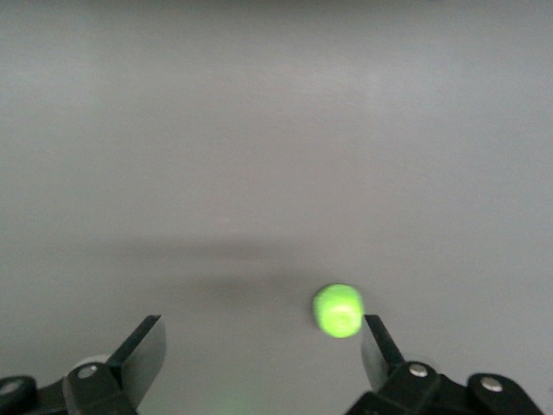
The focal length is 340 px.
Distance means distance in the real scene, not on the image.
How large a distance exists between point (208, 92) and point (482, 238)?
1.606ft

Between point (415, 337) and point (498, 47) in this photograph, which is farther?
point (415, 337)

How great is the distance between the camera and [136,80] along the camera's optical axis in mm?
499

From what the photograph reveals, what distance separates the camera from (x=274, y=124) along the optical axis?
508 mm

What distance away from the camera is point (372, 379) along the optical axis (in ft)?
0.41

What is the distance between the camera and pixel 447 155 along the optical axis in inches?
20.20

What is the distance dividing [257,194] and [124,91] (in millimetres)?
253

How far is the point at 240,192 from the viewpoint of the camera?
1.732ft

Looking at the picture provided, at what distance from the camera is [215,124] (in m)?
0.51

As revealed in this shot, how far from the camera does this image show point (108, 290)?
56.2 centimetres

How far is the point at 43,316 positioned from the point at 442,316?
684 millimetres

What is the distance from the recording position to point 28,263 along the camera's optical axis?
21.83 inches

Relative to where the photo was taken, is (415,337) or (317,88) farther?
(415,337)

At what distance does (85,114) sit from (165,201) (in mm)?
179

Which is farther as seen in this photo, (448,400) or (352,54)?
(352,54)

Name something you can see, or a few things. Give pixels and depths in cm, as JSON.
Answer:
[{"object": "apple", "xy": [338, 310], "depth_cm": 49.3}]

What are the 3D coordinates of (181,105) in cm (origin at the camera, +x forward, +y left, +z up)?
(50.5, 14.8, 15.7)

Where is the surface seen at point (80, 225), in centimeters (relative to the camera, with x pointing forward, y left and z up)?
(54.1, 32.3, -2.7)
